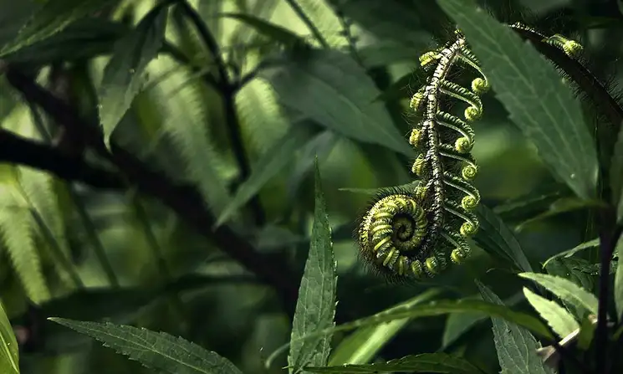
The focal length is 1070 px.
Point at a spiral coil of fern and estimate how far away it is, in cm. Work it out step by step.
Position in the image: (438, 173)
Opposite edges: (405, 277), (463, 36)
Span in the image = sqrt((463 - 405)**2 + (277 - 36)**2) = 248 px
True span ~ 13.5 cm
Depth = focal length * true span / span in the image = 1070 * 13.5 / 248 = 58.2 cm
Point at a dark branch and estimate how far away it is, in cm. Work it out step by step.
Position in the image: (166, 192)
Opposite edges: (8, 69), (297, 293)
Span in the image = sqrt((297 - 8)**2 + (293 - 69)**2) = 366 px
True span ~ 32.2 cm
Depth = focal length * true span / span in the image = 1070 * 32.2 / 366 = 94.1 cm
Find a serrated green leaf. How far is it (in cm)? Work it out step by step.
Position in the image: (435, 311)
Opposite edges: (267, 359), (538, 319)
Span in the image = sqrt((538 - 267)**2 + (359 - 319)**2) = 274 px
True span ~ 11.7 cm
Depth = focal length * true span / span in the image = 1070 * 11.7 / 274 = 45.7 cm
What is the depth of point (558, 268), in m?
0.568
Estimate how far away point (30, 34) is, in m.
0.706
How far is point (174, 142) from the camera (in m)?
1.132
